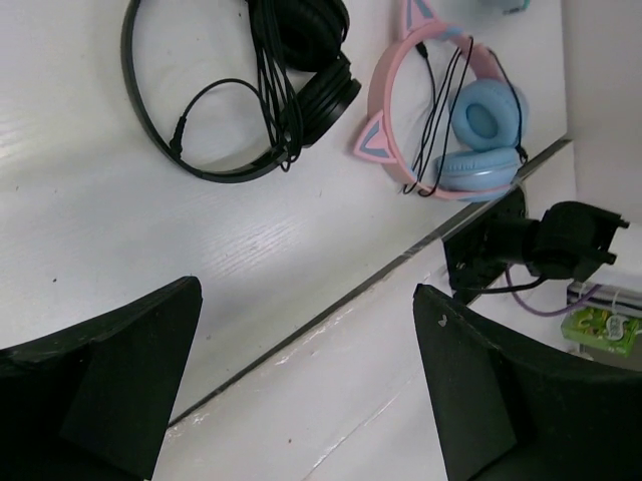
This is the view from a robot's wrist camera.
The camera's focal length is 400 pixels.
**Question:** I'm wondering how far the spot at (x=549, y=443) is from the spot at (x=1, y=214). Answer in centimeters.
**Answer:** 28.3 centimeters

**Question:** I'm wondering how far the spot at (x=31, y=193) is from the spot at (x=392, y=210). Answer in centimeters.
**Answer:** 32.3 centimeters

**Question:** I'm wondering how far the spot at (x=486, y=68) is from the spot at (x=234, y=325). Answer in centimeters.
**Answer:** 38.2 centimeters

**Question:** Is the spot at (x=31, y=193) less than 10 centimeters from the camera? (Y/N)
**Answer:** N

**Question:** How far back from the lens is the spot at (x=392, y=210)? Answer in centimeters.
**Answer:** 43.4 centimeters

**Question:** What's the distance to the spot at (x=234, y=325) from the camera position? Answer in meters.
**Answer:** 0.333 meters

